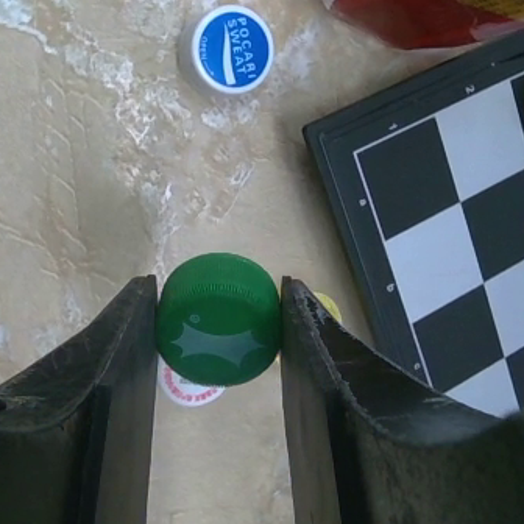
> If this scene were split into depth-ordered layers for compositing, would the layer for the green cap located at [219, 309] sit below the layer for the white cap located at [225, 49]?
no
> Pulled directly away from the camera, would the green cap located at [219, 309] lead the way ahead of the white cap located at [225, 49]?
no
